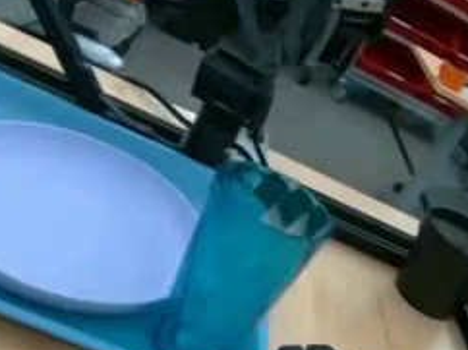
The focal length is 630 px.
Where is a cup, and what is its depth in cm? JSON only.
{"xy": [265, 227], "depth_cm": 39.6}
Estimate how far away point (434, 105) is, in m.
4.29
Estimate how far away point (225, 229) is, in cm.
41.3
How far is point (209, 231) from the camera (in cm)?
42.3
